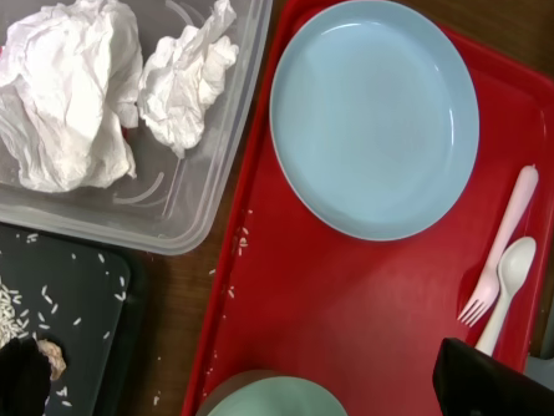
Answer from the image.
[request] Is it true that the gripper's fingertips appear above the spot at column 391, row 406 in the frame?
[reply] yes
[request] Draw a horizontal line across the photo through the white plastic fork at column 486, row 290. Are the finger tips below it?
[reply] yes
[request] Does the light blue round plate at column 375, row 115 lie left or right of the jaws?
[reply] right
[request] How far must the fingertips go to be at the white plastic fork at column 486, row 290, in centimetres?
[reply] approximately 33.5 centimetres
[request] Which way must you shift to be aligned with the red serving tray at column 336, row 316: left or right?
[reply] right
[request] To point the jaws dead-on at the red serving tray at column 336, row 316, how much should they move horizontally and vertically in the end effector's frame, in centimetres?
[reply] 7.6 centimetres right / 14.2 centimetres down
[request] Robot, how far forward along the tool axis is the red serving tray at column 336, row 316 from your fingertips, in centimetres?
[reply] approximately 18.4 centimetres
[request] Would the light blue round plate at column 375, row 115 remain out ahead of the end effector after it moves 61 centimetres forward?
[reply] no
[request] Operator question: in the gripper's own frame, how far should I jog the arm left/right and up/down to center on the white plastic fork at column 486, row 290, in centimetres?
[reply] 21.4 centimetres right / 14.0 centimetres down
